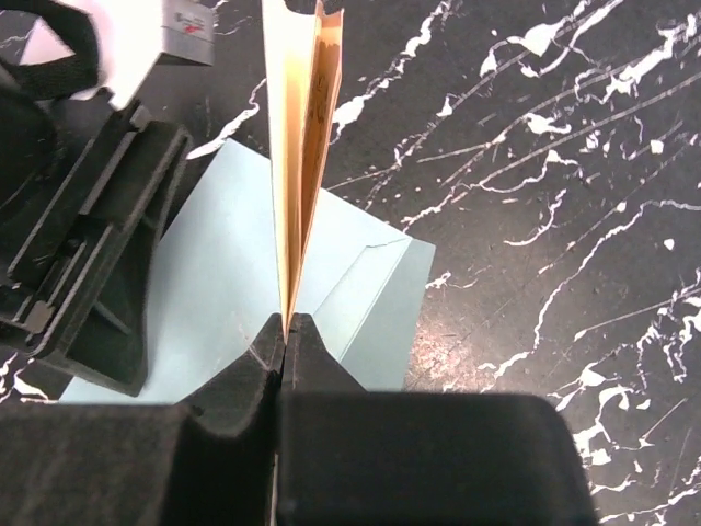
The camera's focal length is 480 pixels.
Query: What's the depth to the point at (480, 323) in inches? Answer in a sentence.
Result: It's roughly 9.0 in from the lens.
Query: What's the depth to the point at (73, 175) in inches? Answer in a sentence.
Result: It's roughly 5.7 in from the lens.
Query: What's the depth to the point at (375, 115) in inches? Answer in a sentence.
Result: It's roughly 9.9 in from the lens.
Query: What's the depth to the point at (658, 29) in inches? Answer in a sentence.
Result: It's roughly 10.0 in from the lens.
